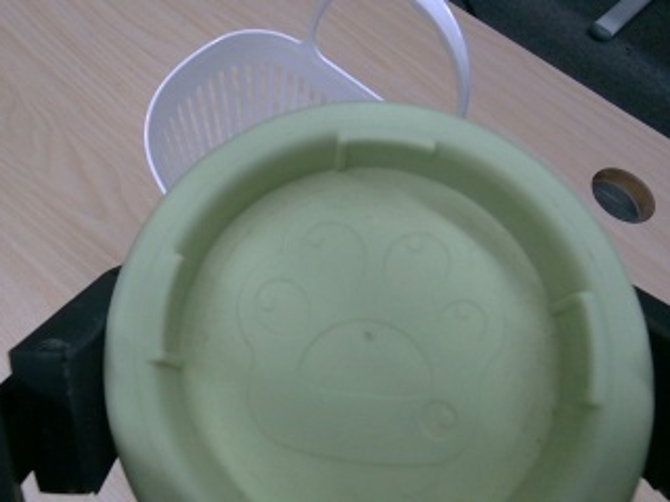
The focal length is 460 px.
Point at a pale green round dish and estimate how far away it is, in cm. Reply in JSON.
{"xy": [380, 346], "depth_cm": 7.3}
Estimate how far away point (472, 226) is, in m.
0.077
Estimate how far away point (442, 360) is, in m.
0.072
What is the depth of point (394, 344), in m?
0.073
